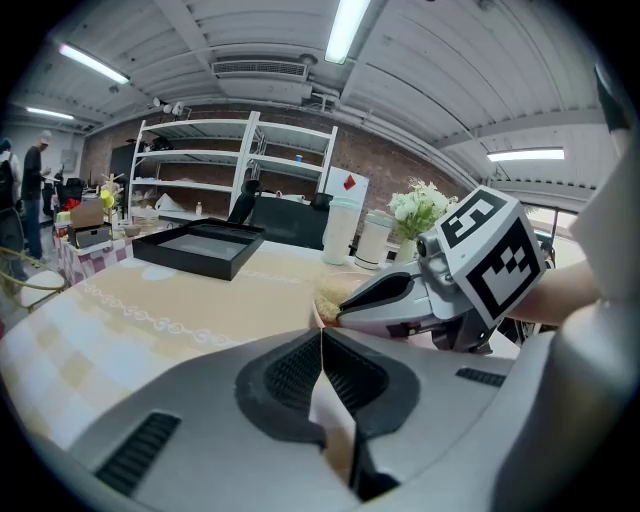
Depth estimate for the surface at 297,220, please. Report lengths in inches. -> About 50.8 in.
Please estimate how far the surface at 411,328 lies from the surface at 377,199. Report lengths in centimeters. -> About 272.5 cm.
